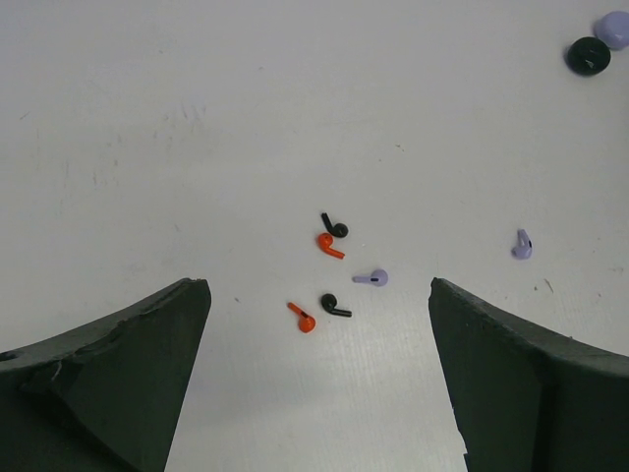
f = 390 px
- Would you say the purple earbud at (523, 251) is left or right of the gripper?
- Right
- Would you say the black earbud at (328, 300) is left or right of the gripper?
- Right
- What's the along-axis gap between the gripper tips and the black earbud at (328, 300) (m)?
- 0.108 m
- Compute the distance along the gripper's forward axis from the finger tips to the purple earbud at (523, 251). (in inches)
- 6.6 in
